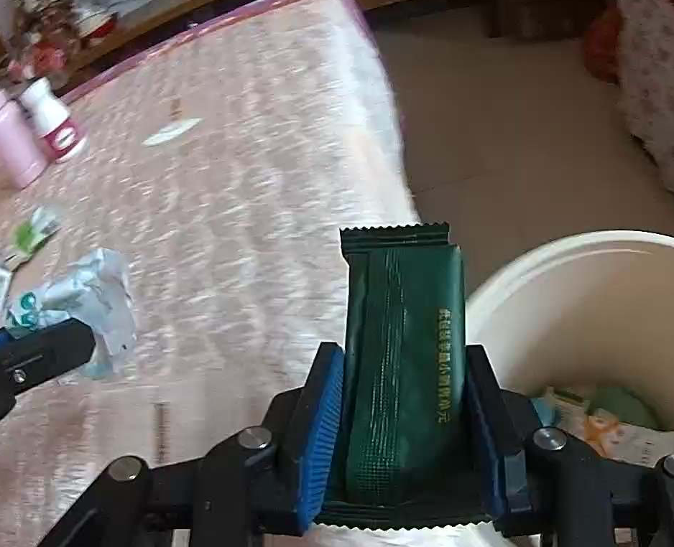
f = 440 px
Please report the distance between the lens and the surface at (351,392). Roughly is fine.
11 cm
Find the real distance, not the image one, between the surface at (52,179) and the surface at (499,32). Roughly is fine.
133 cm
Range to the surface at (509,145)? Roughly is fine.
91 cm
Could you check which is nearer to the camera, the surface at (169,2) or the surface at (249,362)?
The surface at (249,362)
